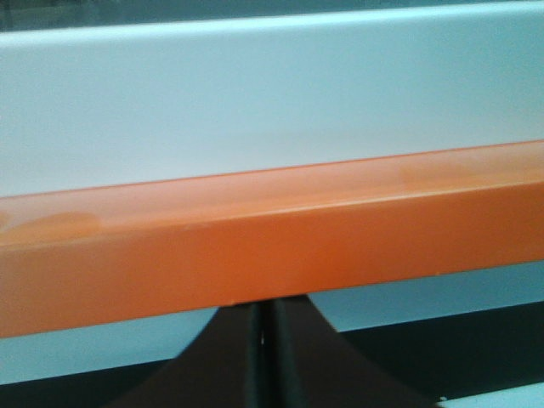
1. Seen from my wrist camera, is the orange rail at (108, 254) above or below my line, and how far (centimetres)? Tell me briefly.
Around 2.8 cm up, I think.
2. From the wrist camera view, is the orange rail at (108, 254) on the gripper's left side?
Yes
